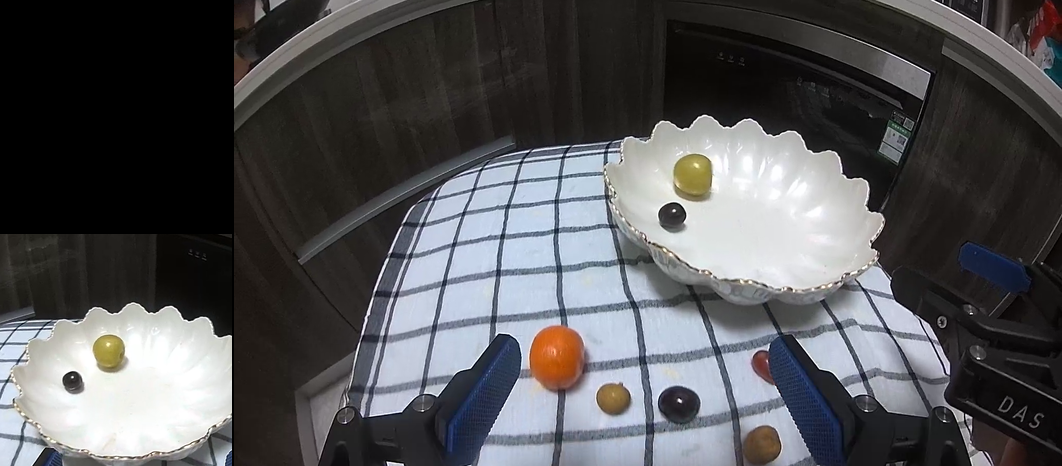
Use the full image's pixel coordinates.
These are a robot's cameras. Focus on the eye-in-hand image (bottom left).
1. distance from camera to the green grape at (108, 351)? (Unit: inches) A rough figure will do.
14
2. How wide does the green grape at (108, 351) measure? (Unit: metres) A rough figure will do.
0.05
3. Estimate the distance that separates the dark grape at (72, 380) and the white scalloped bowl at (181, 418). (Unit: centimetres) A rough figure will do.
15
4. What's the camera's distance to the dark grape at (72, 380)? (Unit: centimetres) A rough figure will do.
33
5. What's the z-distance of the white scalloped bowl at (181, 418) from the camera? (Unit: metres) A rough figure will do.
0.30
